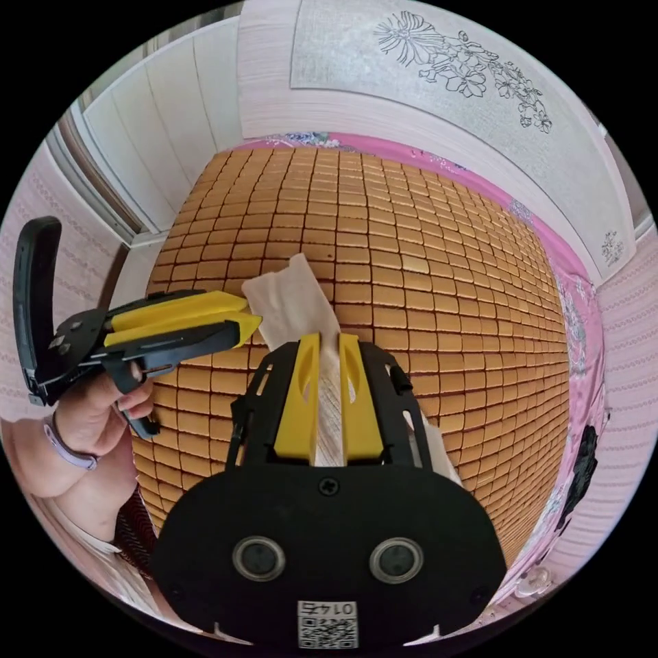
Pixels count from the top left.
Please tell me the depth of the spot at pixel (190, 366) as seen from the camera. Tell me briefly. Around 176 mm.
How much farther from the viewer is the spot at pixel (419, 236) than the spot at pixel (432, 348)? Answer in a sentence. My estimate is 37 mm.
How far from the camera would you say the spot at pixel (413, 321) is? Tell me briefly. Approximately 207 mm.
